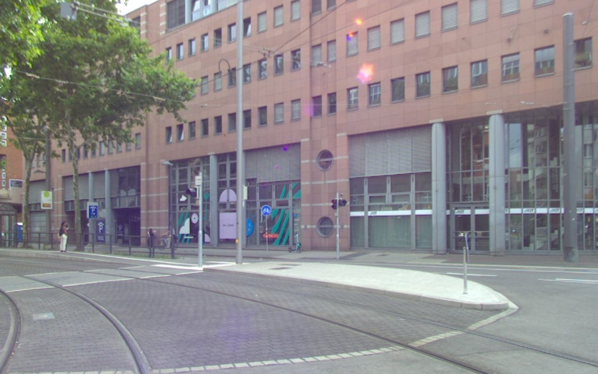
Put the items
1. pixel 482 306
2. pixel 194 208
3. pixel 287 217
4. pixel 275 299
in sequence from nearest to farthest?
pixel 482 306 → pixel 275 299 → pixel 287 217 → pixel 194 208

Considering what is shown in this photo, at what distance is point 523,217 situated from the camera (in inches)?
1034

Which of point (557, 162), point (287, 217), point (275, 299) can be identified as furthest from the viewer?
point (287, 217)

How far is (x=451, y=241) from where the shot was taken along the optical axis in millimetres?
27773

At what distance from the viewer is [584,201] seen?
2640cm

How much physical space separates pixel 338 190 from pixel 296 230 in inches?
161

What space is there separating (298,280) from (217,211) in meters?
23.7

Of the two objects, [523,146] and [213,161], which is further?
[213,161]

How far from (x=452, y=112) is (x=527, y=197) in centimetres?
545

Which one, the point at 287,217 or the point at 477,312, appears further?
the point at 287,217

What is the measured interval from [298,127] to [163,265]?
15.5m

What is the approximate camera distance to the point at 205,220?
124 ft

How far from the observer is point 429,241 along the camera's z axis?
27834 mm

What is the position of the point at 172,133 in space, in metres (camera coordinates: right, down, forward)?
(-10.16, -4.22, 39.29)

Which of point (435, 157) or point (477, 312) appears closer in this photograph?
point (477, 312)

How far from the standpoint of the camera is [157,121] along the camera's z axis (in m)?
40.8

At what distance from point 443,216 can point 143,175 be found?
2520 cm

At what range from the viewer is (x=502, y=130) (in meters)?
25.7

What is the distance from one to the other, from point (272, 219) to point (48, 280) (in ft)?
66.7

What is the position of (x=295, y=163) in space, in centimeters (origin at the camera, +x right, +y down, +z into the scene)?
(-29, -146, 3260)

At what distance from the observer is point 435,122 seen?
90.0ft

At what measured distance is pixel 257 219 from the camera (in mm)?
34250

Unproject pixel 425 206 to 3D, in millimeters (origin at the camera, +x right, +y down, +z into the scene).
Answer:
(6802, 1049, 28111)
